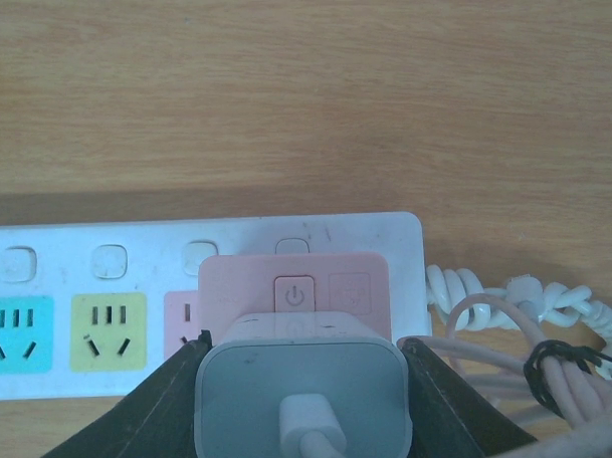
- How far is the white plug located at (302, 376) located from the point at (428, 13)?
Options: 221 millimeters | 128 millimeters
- 221 millimeters
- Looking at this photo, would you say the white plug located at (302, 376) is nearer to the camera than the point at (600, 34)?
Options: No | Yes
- Yes
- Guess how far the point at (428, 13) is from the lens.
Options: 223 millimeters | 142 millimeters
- 223 millimeters
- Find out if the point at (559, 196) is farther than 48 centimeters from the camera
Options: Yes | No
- No
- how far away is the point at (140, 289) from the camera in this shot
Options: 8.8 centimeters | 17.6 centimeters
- 17.6 centimeters
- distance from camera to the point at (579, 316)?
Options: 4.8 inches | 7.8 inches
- 7.8 inches
